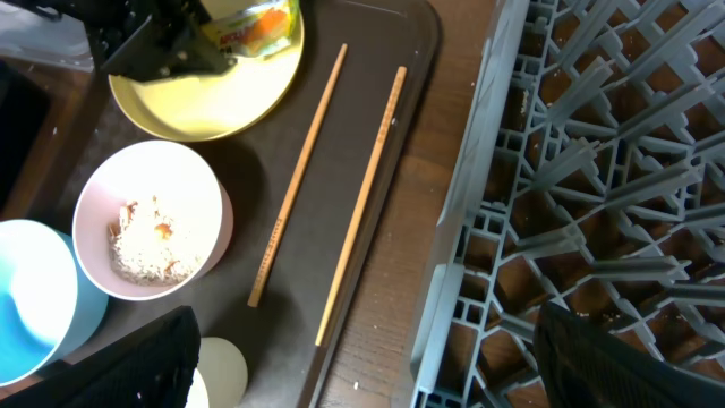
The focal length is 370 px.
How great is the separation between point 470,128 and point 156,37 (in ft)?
0.813

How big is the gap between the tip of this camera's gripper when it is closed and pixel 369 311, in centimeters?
19.7

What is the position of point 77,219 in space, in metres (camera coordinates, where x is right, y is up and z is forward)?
(-0.214, -0.013, 0.277)

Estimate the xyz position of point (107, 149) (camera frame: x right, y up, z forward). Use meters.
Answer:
(-0.234, 0.050, 0.339)

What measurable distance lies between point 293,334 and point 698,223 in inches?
11.78

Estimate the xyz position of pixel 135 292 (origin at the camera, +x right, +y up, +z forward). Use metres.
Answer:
(-0.163, -0.066, 0.267)

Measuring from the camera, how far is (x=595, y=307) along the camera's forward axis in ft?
0.874

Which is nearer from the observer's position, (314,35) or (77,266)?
(77,266)

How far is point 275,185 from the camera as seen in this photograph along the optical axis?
31.4 centimetres

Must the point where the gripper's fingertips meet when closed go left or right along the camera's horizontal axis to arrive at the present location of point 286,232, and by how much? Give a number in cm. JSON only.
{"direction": "left", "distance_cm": 6.0}

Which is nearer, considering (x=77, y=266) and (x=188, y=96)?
(x=77, y=266)

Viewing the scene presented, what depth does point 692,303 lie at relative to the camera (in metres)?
0.244

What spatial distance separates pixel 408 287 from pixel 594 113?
0.648 ft

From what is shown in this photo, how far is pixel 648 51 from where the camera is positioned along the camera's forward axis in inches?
10.55

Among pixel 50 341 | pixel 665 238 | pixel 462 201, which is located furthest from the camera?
pixel 50 341

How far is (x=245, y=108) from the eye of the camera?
329mm

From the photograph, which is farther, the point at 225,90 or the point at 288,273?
the point at 225,90

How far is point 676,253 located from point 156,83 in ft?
1.487

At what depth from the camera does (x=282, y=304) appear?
0.962 ft

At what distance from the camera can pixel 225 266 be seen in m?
0.304

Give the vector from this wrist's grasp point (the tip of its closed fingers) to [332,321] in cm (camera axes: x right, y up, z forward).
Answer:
(-2.0, -5.7, 18.9)

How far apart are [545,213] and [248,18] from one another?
30.3 cm

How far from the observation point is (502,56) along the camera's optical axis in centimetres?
20.8

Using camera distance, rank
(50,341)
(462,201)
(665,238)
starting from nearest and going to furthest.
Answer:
(462,201), (665,238), (50,341)

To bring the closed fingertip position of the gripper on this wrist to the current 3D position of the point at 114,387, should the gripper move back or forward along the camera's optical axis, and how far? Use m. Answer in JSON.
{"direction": "back", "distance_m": 0.026}

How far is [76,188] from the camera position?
0.334m

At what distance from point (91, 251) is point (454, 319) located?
0.279 meters
